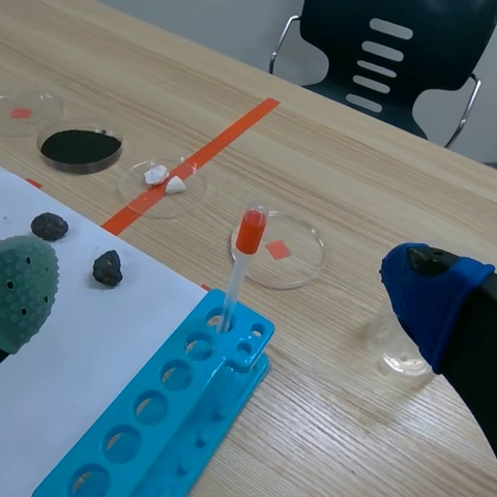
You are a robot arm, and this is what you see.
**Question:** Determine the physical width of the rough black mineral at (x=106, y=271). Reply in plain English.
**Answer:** The breadth of the rough black mineral at (x=106, y=271) is about 2.3 cm.

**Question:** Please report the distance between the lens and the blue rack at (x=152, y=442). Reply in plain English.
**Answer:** The blue rack at (x=152, y=442) appears at a camera distance of 20.3 cm.

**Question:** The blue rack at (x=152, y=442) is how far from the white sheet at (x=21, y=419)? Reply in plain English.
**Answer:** The distance separating the white sheet at (x=21, y=419) and the blue rack at (x=152, y=442) is roughly 11.9 cm.

